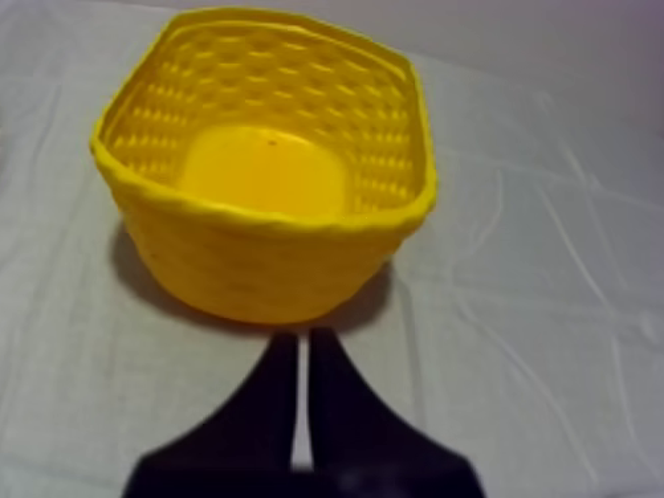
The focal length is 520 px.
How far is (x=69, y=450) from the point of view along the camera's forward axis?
0.227 meters

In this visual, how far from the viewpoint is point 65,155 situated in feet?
1.193

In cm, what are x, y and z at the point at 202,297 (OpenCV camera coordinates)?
(-7.1, 2.7, 27.7)

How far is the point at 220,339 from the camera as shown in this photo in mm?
296

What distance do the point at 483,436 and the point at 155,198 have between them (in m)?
0.232

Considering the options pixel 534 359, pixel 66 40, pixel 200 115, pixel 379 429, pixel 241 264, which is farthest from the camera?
pixel 66 40

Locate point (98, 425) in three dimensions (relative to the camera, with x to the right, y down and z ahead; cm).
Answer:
(-12.3, 9.4, 24.1)

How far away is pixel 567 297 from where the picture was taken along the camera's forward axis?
1.287ft

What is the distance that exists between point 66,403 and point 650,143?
2.610 feet

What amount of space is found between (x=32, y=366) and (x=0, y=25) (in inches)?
17.88

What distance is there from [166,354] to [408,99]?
0.229 m

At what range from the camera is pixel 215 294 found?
27.2cm

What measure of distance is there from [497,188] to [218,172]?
0.840 feet

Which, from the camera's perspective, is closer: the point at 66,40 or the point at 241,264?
the point at 241,264

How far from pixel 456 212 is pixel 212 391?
10.01 inches

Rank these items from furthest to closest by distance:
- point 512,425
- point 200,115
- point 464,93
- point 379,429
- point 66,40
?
point 464,93
point 66,40
point 200,115
point 512,425
point 379,429

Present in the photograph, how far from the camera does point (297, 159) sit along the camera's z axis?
41.5cm

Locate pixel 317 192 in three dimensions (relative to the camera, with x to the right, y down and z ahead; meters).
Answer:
(-0.011, -0.043, 0.396)

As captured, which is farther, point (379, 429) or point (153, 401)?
point (153, 401)

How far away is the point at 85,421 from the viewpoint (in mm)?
240

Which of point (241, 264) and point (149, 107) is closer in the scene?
point (241, 264)

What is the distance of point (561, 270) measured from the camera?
16.25 inches

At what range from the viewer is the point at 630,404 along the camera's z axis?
333mm
